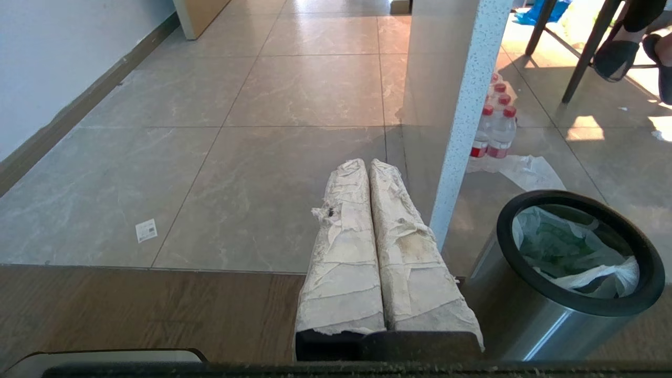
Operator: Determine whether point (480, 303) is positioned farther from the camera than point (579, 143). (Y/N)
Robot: N
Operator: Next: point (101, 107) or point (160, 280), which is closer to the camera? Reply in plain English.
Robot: point (160, 280)
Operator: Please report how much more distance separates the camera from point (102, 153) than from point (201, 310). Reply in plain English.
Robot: My estimate is 433 millimeters.
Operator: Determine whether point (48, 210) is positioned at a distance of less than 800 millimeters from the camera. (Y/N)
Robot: N
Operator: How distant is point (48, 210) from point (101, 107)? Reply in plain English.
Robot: The distance is about 611 millimeters.
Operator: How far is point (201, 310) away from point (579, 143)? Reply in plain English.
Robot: Close to 1354 millimeters.
